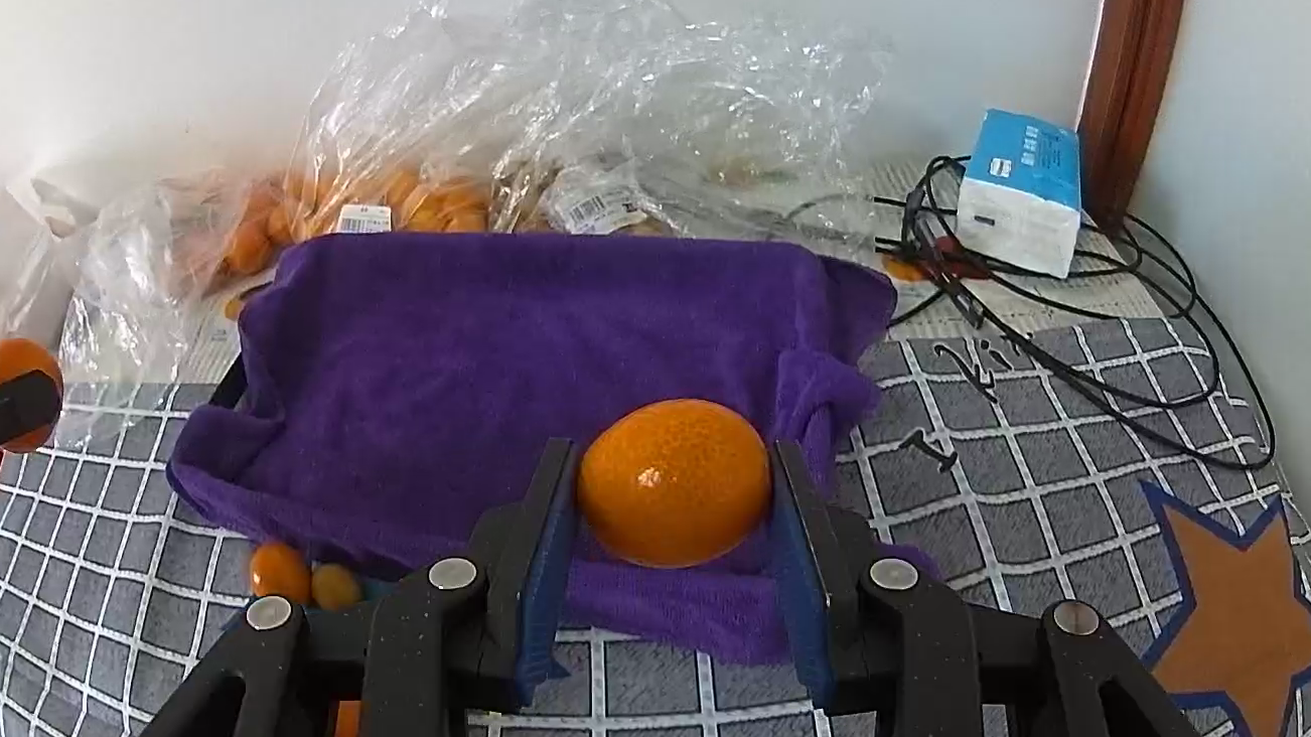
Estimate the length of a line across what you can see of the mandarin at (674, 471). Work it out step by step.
Real size: about 3.0 cm
Opposite edges: (674, 400), (674, 567)
Size in pixels = 567 - 400 = 167 px
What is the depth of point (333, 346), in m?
0.35
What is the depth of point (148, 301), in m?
0.34
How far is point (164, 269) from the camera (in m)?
0.35
